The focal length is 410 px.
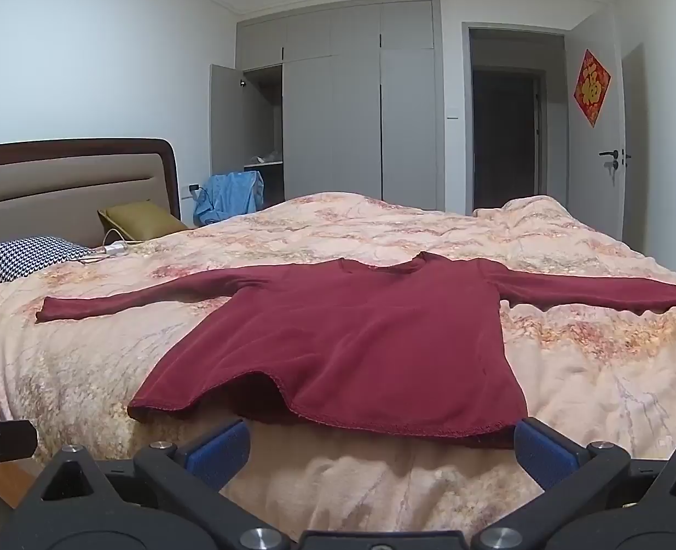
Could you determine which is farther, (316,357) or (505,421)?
(316,357)

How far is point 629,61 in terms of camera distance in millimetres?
2173

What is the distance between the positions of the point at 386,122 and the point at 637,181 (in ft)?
6.47

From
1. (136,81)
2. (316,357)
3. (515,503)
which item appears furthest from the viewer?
(136,81)

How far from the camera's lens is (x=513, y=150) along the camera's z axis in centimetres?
431.4

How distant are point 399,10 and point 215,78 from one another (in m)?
1.61

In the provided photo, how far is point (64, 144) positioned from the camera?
1633 millimetres

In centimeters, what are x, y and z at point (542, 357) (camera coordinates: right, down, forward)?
(21.2, 8.4, 38.3)

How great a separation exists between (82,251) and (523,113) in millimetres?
4582

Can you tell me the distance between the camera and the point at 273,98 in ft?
12.76

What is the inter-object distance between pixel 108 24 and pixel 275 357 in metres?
2.73

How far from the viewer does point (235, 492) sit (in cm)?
27.1

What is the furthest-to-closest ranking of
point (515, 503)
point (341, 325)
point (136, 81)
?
point (136, 81)
point (341, 325)
point (515, 503)

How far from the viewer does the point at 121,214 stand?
6.139ft

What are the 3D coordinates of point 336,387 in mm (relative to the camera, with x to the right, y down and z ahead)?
(-2, 91, 325)

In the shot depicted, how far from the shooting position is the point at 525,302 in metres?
0.54

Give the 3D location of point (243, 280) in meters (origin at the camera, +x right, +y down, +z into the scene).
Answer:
(-0.159, 0.008, 0.674)

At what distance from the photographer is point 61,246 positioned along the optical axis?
124.6 centimetres

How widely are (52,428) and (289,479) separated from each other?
318 mm

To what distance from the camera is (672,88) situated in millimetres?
1690

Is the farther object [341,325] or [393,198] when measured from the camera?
[393,198]

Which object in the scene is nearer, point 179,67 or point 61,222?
point 61,222

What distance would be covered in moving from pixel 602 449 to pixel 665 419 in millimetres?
282
